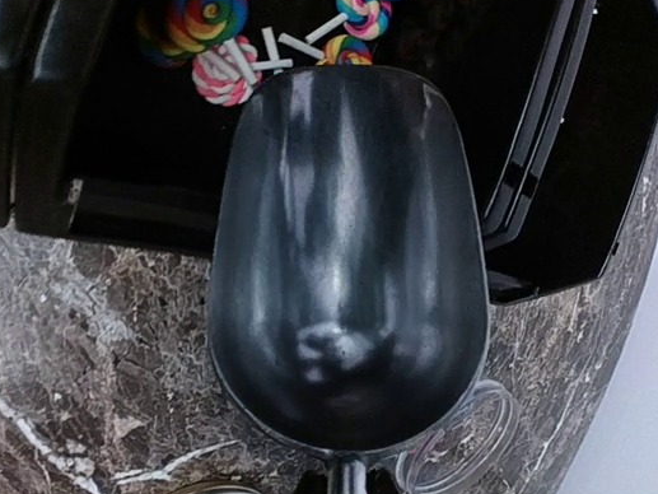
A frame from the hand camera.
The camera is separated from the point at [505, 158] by 11 cm.
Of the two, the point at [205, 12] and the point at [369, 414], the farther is the point at [205, 12].
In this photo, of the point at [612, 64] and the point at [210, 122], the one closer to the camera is the point at [210, 122].
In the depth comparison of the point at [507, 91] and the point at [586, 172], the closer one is the point at [507, 91].
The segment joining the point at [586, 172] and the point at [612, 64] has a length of 6 cm.
